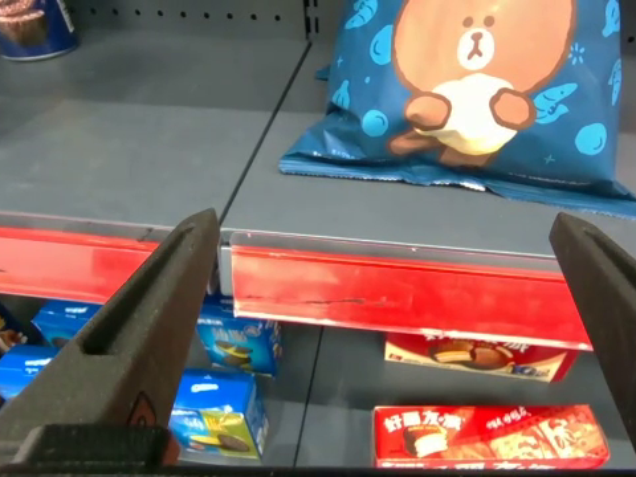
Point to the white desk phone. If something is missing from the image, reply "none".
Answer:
none
what is distance of the surface at (549, 48) to the camera
I need it in metres.
Answer:
about 0.212 m
does the bear-printed chip bag near (467, 92) exceed 0.1 m in distance from the camera
If something is missing from the image, reply "none".
Answer:
yes
What's the distance from my viewpoint to the surface at (514, 166)? I need it in metres.
Answer:
about 0.238 m
